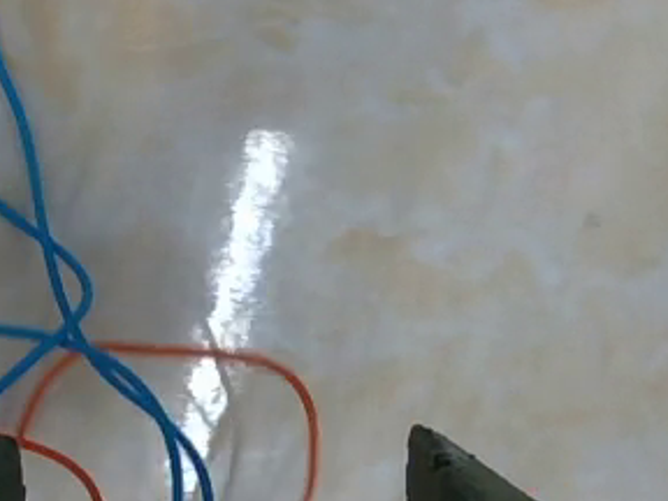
Input: how far away is pixel (22, 330) from the camera in this shot
Answer in centimeters. Format: JSON
Output: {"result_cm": 17.0}
Input: How far are pixel (393, 195) and pixel (221, 119) from each other, in centimeters? Format: JSON
Output: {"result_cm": 4.3}
Input: how far is pixel (571, 367) from pixel (632, 448) in real life
Answer in centimeters. Format: JSON
Output: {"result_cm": 3.4}
Input: camera to pixel (632, 448) distance pls
Answer in centimeters. Format: JSON
Output: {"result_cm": 24.8}
Input: the camera and pixel (393, 195) less than 10 centimetres apart? Format: JSON
Output: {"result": false}
Input: how much farther is pixel (571, 367) compared to pixel (221, 119)
Answer in centimeters. Format: JSON
Output: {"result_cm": 5.3}
